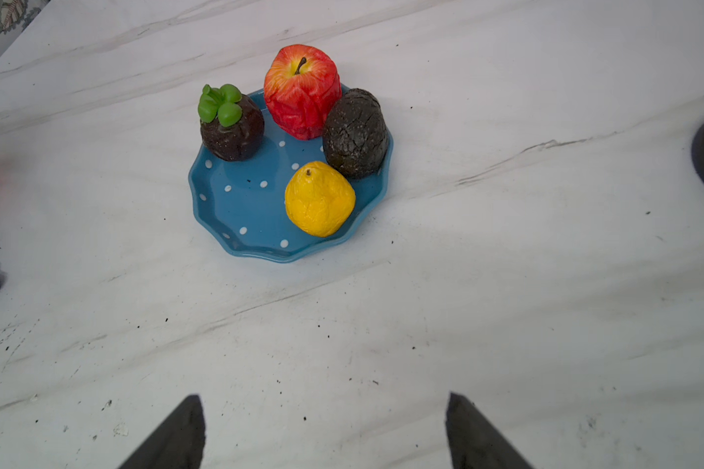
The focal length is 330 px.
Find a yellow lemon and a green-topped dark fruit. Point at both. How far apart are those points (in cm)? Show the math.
Yellow lemon: pixel (320, 192), depth ≈ 25.1 cm
Green-topped dark fruit: pixel (231, 114), depth ≈ 29.6 cm
Offset across the image ≈ 10.6 cm
Depth offset = 29.6 − 25.1 = 4.5 cm
Distance = √(offset across the image² + depth offset²) = √(10.6² + 4.5²) = 11.5 cm
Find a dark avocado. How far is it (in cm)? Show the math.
Pixel: (356, 131)
Edges: (323, 143), (385, 125)
Span in pixels = √((385 − 323)² + (143 − 125)²) = 65 px
Physical span ≈ 5.3 cm
Depth = focal length × physical span ÷ span in pixels = 330 × 5.3 ÷ 65 = 26.9 cm
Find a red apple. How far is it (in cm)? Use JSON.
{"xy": [303, 84], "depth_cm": 28.4}
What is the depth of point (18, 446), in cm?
27.2
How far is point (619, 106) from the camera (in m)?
0.303
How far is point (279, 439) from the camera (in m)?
0.240
